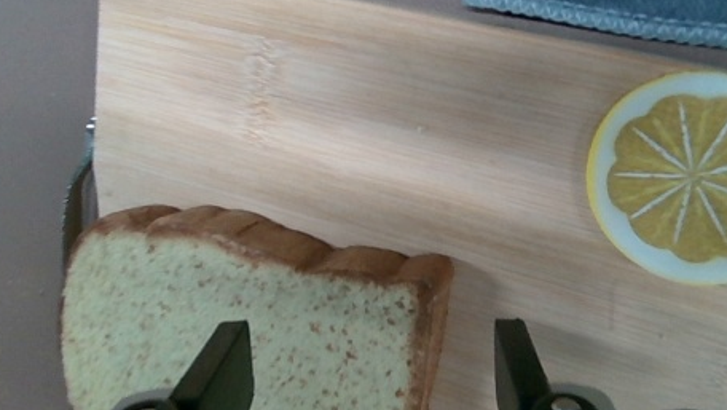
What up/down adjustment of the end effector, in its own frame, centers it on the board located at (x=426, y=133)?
up by 52 millimetres
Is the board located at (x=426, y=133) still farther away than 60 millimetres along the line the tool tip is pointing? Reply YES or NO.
NO
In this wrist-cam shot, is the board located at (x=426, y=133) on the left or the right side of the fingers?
right
